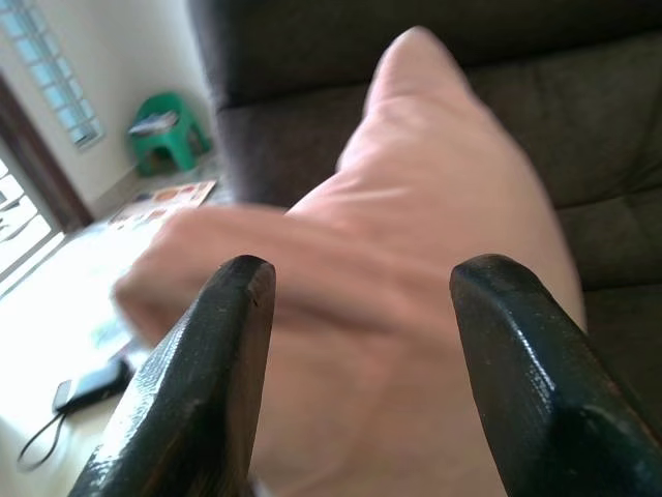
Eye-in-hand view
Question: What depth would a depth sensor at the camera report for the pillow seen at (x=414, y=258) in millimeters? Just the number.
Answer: 212

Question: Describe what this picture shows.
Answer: Two dark gripper fingers are in front of a soft pink item beside a dark brown sofa, with a green stool in the background.

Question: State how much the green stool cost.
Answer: Can't tell from the photo.

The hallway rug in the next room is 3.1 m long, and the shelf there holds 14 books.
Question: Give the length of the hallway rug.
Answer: The hallway rug is 3.1 m long.

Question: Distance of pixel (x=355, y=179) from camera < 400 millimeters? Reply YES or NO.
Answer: YES

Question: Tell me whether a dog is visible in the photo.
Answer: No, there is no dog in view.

